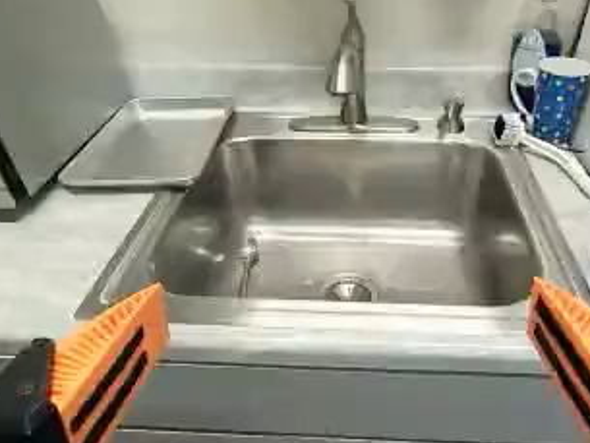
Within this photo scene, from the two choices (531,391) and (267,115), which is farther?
(267,115)

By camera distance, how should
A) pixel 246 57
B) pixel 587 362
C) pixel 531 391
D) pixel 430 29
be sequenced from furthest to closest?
pixel 246 57, pixel 430 29, pixel 531 391, pixel 587 362

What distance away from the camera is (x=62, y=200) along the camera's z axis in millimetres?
792

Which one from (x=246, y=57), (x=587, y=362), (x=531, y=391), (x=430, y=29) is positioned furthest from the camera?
(x=246, y=57)

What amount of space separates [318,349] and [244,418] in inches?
7.49

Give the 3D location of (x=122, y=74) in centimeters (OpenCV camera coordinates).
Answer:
(-36.3, -31.5, 100.6)

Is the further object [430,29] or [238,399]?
[430,29]

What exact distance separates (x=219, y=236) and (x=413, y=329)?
46.1 cm

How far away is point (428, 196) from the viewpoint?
0.921 m

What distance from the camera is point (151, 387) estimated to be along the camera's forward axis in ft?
2.053

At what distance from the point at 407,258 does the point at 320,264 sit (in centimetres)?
17.4

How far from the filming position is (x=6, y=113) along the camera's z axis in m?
0.692

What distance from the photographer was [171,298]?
0.611m

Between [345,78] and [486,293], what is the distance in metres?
0.454

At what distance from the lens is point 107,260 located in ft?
2.221

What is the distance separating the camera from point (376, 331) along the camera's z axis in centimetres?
54.1

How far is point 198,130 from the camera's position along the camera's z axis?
94.3cm

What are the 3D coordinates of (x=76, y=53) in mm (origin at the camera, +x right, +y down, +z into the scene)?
(-385, -300, 842)

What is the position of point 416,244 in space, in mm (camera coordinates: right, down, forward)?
(252, 47, 938)

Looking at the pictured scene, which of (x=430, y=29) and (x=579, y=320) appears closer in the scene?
(x=579, y=320)

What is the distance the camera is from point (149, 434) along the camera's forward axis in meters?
0.709

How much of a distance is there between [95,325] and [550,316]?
5.98 inches

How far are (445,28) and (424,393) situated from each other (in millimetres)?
684
